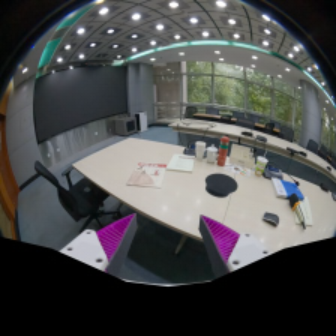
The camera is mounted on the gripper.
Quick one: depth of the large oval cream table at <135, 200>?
65.8 cm
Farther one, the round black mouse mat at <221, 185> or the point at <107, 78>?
the point at <107, 78>
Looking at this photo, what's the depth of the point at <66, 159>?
324.8 cm
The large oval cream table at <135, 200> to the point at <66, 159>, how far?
404.4 cm
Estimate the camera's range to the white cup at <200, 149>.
98.4 cm
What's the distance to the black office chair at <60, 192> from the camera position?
94.8 cm
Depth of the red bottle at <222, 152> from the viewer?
90.2 cm
